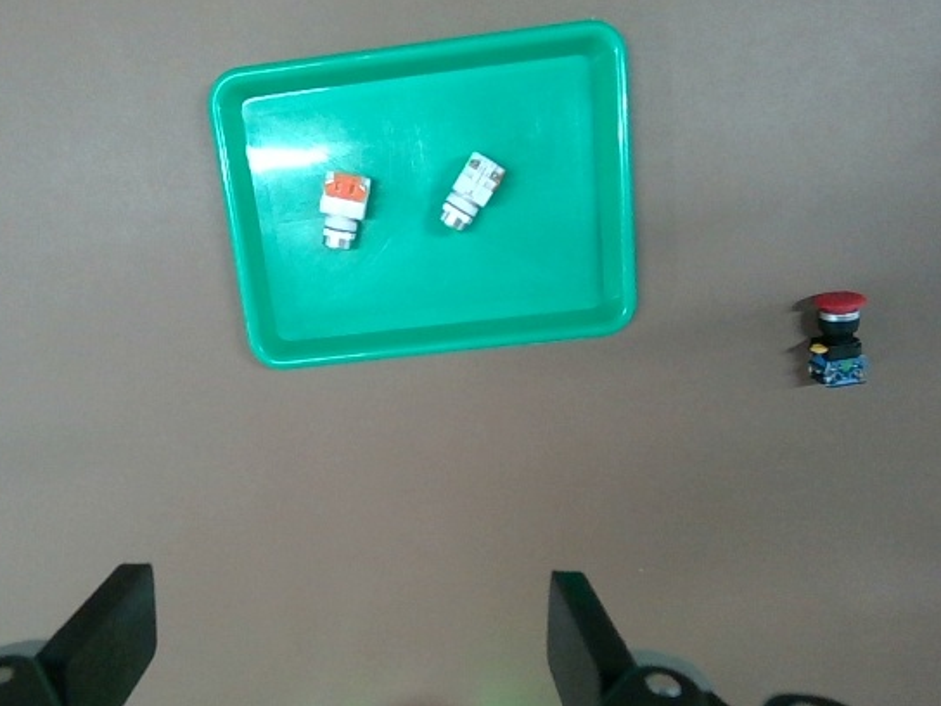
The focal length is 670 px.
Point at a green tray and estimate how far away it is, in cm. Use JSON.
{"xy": [540, 270], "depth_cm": 59.2}
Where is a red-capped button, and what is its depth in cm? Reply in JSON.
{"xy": [832, 301], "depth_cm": 57.1}
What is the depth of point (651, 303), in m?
0.596
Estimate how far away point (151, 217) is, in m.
0.592
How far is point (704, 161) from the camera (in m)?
0.565
